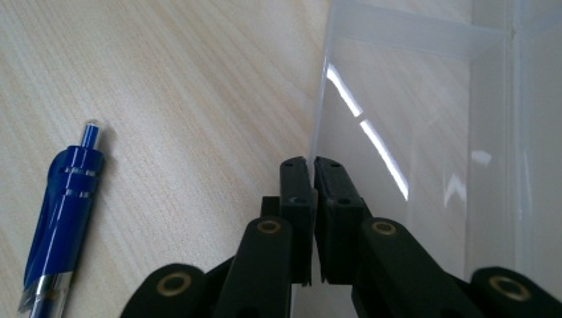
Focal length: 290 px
- true distance the box at (424, 100) to point (362, 167): 1.7 inches
- closer to camera (the box at (424, 100) vs the blue pen at (62, 212)): The blue pen
- point (510, 137) camera distance: 3.8 inches
- point (459, 255) distance to camera: 4.5 inches
- measured depth of point (362, 167): 4.6 inches
- point (145, 192) depth from viewpoint: 4.3 inches
